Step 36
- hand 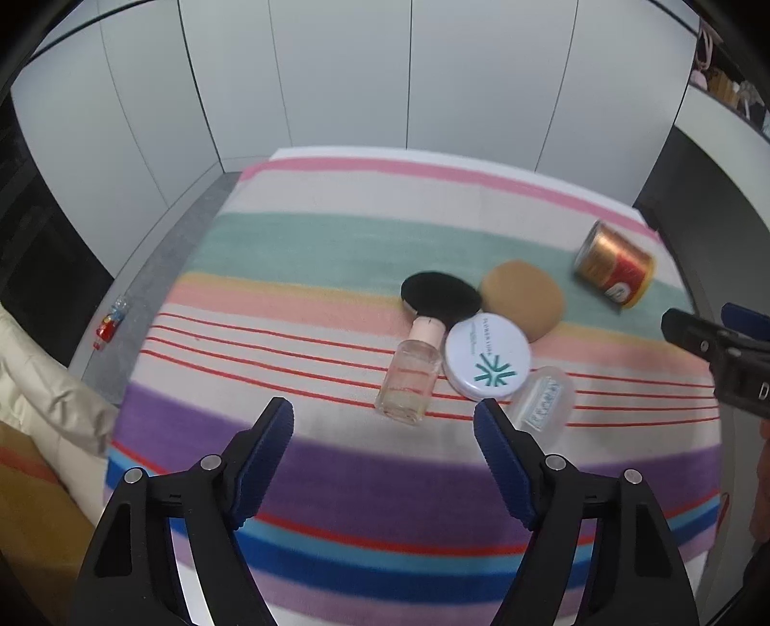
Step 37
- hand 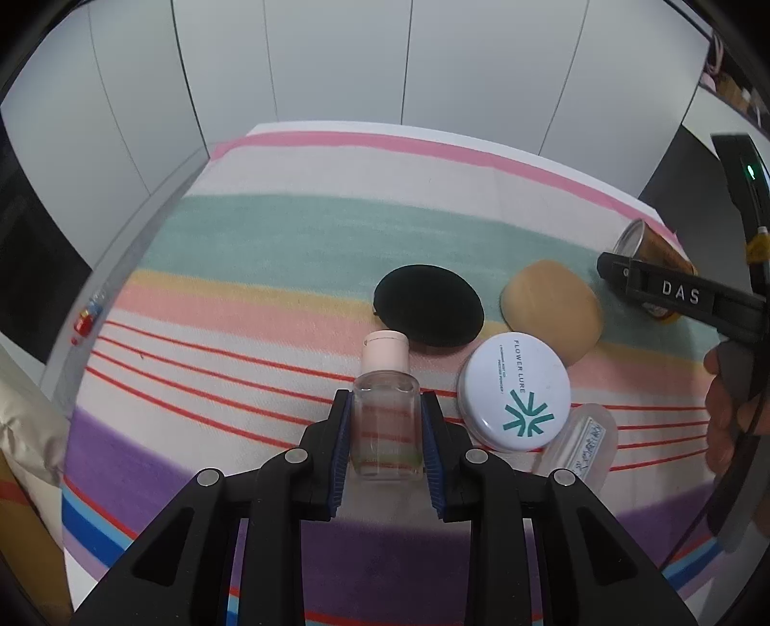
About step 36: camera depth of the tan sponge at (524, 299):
7.6 in
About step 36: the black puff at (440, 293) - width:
2.0 in
